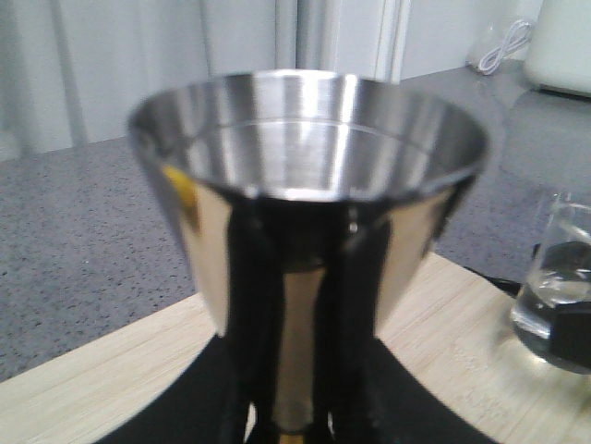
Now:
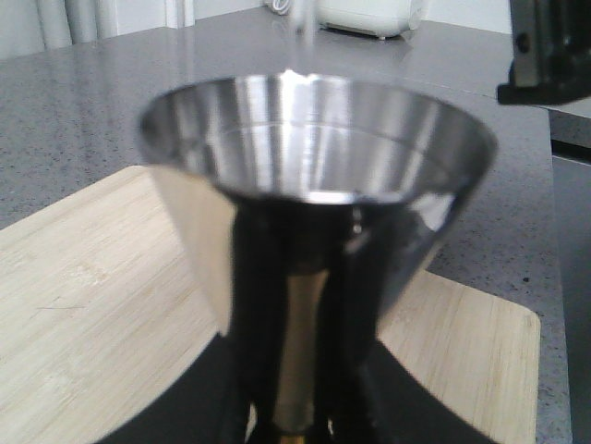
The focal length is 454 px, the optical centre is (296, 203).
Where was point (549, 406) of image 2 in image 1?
out of view
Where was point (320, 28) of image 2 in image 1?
[531, 89]
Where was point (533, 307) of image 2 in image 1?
out of view
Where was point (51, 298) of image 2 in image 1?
hidden
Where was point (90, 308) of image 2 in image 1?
hidden
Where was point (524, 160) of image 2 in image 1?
out of view
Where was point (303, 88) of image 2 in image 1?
moved
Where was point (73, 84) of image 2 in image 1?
hidden
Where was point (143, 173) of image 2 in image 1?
hidden
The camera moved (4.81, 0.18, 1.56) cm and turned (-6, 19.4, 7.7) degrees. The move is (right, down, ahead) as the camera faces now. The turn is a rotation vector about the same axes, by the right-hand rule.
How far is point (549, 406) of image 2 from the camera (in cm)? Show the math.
Same point in image 1: out of view, so can't triangulate
Depth by eye ≈ 21.4 cm
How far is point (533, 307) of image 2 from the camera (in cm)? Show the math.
Same point in image 1: out of view, so can't triangulate
Depth by eye ≈ 27.0 cm
